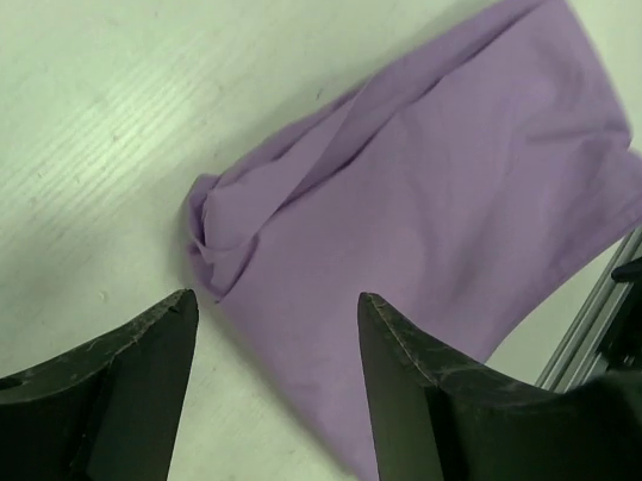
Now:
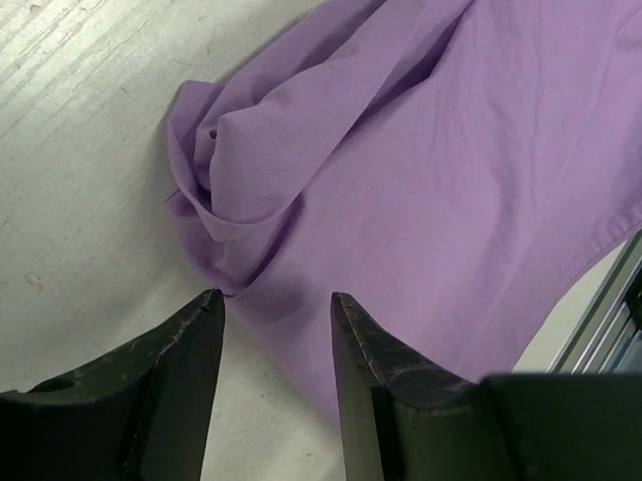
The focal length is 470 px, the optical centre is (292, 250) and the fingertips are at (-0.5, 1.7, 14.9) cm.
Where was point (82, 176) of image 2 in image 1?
[136, 231]
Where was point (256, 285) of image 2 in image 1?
[233, 293]
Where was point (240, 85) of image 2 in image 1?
[230, 175]
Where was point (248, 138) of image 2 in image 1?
[223, 202]
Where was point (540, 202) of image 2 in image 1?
[459, 252]
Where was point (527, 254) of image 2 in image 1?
[460, 292]
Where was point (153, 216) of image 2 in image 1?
[179, 256]
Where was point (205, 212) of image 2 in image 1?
[205, 249]
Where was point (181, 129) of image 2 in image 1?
[195, 202]
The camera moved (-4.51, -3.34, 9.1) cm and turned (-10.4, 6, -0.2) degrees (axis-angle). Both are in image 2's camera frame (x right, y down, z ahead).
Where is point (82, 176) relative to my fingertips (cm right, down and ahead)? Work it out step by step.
Match in image 1: (136, 231)
Lens distortion: small
Without the rotation = (136, 231) rotated by (10.4, -6, 0.2) degrees = (75, 140)
Shift in y = 140 - 176 = -36 px
Pixels from centre = 140 - 250 = -110 px
Depth = (focal length * move down - pixels from centre * move ahead) / shift = (470 * (-3.34) - (-110) * 9.1) / (-36) = (-1569.8 - (-1001)) / (-36) = -568.8 / (-36) = 15.8 cm
Right of the camera = (x - centre x) * depth / focal length = (82 - 292) * 15.8 / 470 = -7.1 cm
Down from the camera = (y - centre y) * depth / focal length = (176 - 250) * 15.8 / 470 = -2.5 cm
Offset = (right, down, depth) - fingertips = (-7.1, -2.5, 15.8) - (-0.5, 1.7, 14.9) = (-6.6, -4.2, 0.9) cm
Between the fingers? no
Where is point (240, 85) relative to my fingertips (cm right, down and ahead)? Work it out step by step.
Match in image 1: (230, 175)
Lens distortion: small
Without the rotation = (230, 175) rotated by (10.4, -6, 0.2) degrees = (175, 81)
Shift in x = 175 - 240 = -65 px
Pixels from centre = 175 - 292 = -117 px
Depth = (focal length * move right - pixels from centre * move ahead) / shift = (470 * (-4.51) - (-117) * 9.1) / (-65) = (-2119.7 - (-1064.7)) / (-65) = -1055 / (-65) = 16.2 cm
Right of the camera = (x - centre x) * depth / focal length = (240 - 292) * 16.2 / 470 = -1.8 cm
Down from the camera = (y - centre y) * depth / focal length = (85 - 250) * 16.2 / 470 = -5.7 cm
Offset = (right, down, depth) - fingertips = (-1.8, -5.7, 16.2) - (-0.5, 1.7, 14.9) = (-1.3, -7.4, 1.3) cm
Between the fingers? no
